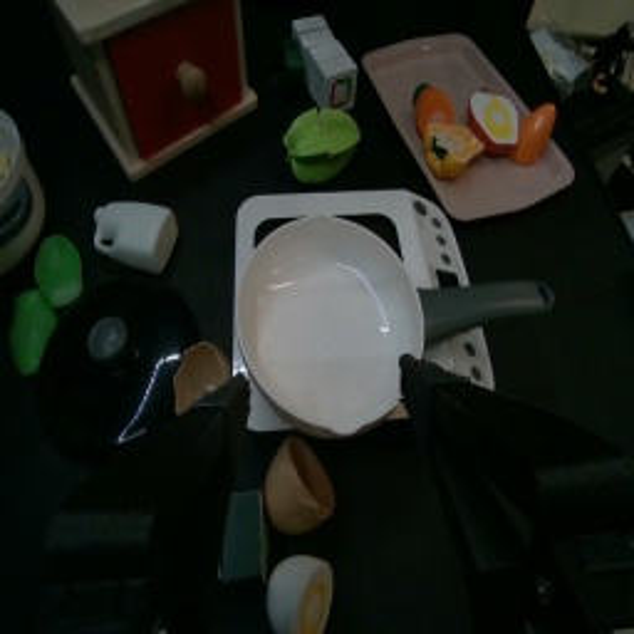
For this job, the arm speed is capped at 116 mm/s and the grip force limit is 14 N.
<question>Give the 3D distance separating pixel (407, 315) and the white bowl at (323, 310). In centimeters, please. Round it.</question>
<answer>6 centimetres</answer>
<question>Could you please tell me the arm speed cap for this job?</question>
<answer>The arm speed is capped at 116 mm/s.</answer>
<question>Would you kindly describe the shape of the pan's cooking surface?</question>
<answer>It is round.</answer>
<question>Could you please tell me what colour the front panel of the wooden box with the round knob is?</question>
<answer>Red</answer>
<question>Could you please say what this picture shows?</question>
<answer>A robot's gripper reaches over a dark table with a pan on a toy stove, surrounded by play food, eggshell pieces, a tray, a lid and a wooden box.</answer>
